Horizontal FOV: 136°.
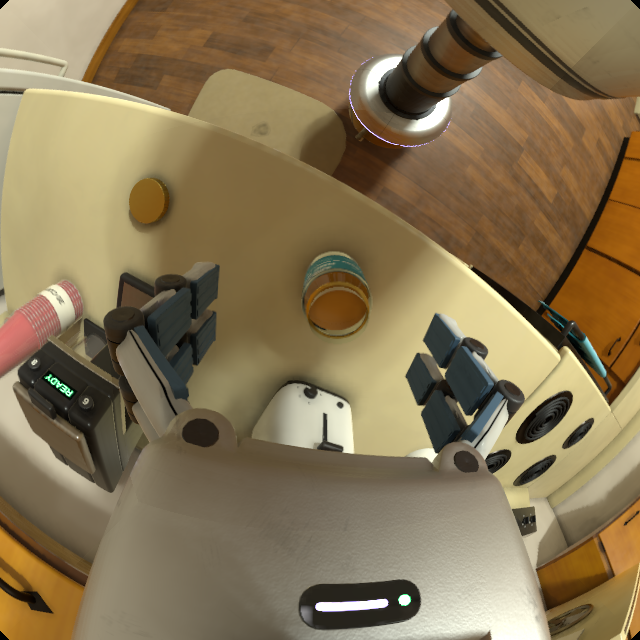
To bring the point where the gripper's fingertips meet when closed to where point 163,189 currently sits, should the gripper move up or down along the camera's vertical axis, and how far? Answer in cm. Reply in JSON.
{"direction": "up", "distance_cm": 18.6}

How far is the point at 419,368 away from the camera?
148 mm

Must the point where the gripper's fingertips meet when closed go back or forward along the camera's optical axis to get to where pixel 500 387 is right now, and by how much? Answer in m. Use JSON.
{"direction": "back", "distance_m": 0.061}

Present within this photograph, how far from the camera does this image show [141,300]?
374 mm

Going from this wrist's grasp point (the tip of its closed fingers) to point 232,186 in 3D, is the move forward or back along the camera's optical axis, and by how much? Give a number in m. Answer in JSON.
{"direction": "forward", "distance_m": 0.167}

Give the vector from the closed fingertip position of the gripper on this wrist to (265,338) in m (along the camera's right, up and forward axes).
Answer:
(-0.090, -0.027, 0.281)

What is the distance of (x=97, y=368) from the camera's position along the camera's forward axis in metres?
0.239

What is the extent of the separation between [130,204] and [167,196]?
0.065 metres

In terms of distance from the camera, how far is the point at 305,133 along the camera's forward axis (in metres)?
0.994

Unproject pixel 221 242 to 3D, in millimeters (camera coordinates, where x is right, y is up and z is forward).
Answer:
(-140, 110, 354)

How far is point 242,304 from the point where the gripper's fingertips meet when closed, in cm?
28.0

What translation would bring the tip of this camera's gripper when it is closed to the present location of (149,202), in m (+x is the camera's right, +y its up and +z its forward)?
(-0.245, 0.172, 0.157)

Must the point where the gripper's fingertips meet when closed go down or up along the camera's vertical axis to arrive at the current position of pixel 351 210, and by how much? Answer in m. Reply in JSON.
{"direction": "up", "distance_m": 0.148}

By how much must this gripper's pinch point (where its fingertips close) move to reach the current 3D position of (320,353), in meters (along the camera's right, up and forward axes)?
(-0.001, -0.052, 0.294)

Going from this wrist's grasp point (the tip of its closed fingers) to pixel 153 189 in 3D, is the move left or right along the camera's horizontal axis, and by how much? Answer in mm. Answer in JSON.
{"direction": "left", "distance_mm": 236}

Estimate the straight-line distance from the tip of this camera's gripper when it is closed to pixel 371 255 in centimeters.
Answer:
24.4

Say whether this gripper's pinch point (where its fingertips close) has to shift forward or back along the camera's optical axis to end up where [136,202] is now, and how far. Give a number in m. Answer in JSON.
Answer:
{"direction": "forward", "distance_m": 0.155}

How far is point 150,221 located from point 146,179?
0.063m

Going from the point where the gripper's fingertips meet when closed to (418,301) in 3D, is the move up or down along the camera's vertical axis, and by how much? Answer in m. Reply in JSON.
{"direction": "up", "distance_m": 0.032}

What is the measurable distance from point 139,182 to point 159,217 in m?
0.064
